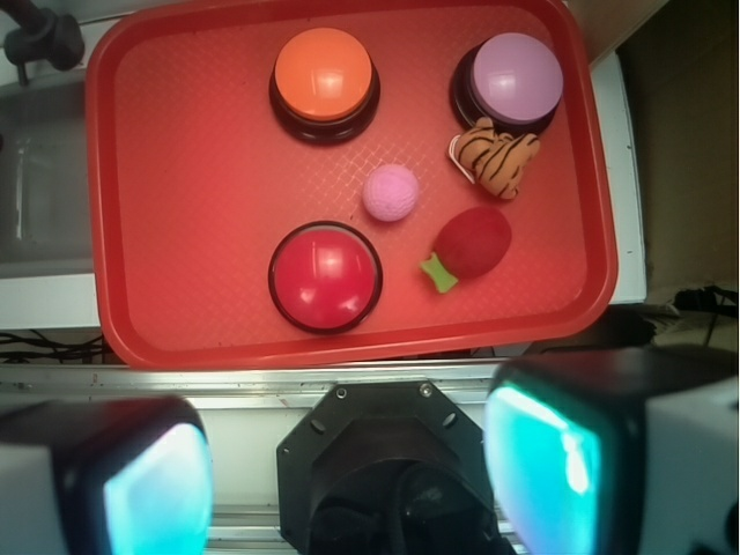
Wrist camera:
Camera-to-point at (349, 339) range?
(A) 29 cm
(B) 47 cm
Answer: A
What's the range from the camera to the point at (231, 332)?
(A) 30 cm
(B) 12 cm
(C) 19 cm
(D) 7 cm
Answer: A
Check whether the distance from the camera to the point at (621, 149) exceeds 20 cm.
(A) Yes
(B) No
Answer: A
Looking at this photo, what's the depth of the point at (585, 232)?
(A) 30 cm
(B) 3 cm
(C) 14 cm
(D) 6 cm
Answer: A
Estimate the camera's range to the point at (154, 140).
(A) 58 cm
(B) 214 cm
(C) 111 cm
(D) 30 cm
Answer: D
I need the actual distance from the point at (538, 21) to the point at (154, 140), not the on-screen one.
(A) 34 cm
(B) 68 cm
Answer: A
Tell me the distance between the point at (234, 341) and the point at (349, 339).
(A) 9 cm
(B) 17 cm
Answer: A
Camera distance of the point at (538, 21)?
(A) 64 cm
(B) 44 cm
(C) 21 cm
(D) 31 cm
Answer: D
